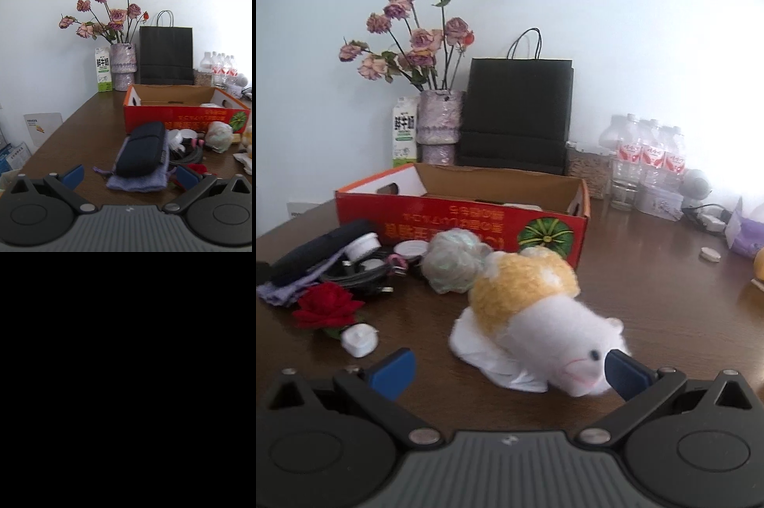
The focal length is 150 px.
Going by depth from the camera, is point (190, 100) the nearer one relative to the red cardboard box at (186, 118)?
No
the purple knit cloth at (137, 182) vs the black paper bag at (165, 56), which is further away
The black paper bag
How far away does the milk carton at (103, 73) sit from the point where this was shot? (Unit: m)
0.703m
